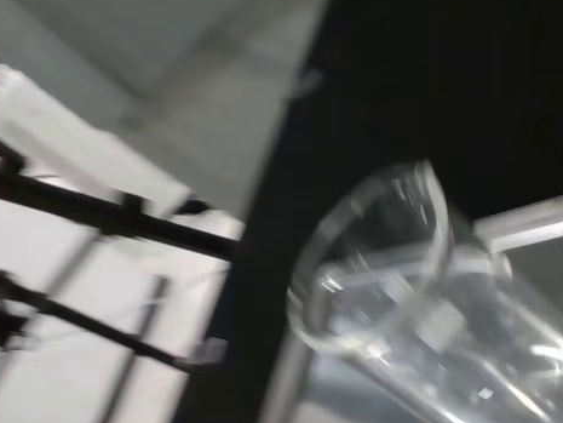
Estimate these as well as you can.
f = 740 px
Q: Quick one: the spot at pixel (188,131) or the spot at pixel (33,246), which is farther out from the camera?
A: spot at pixel (33,246)
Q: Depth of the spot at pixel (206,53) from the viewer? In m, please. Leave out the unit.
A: 1.28
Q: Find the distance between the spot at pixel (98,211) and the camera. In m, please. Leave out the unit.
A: 0.65
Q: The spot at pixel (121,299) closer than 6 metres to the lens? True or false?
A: true
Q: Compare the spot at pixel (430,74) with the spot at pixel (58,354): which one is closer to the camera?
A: spot at pixel (430,74)
